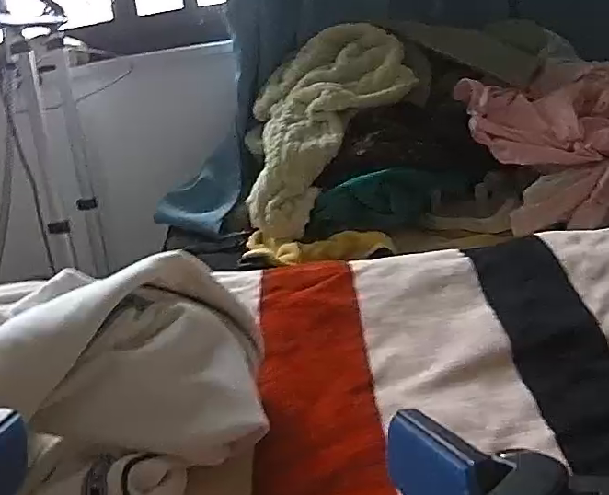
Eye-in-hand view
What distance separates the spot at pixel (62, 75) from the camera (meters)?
Depth: 1.680 m.
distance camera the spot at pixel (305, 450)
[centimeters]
The depth is 43.6 cm.
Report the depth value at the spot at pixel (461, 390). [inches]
The camera is 19.2 in from the spot at pixel (461, 390).
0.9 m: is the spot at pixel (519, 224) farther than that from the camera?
Yes.
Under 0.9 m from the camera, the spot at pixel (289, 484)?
Yes.
